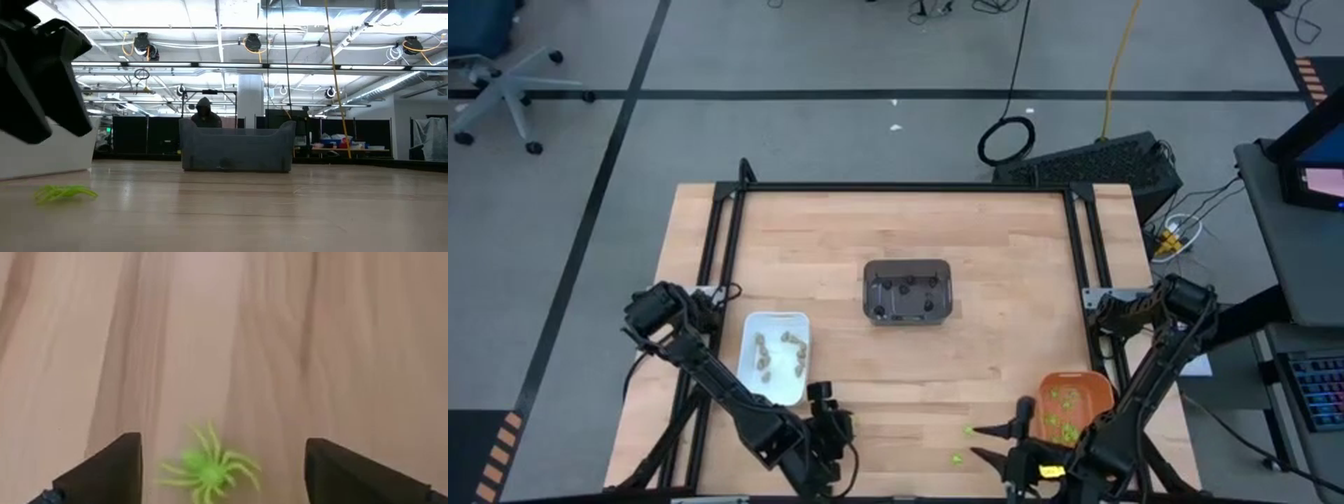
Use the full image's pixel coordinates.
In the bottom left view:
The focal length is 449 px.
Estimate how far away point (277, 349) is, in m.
0.144
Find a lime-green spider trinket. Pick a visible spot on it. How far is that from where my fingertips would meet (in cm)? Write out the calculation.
Where the fingertips would meet: pixel (217, 459), depth ~ 11.0 cm
Lime-green spider trinket: pixel (208, 471), depth ~ 13.6 cm
Forward = object depth - fingertip depth = 13.6 - 11.0 = 2.6 cm
Right of the fingertips ~ 0.0 cm
Down from the fingertips ~ 0.9 cm
Straight-line distance = sqrt(forward**2 + right**2 + down**2) = sqrt(2.6**2 + 0.0**2 + 0.9**2) = 2.8 cm
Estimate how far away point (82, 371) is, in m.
0.155
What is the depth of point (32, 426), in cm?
15.2
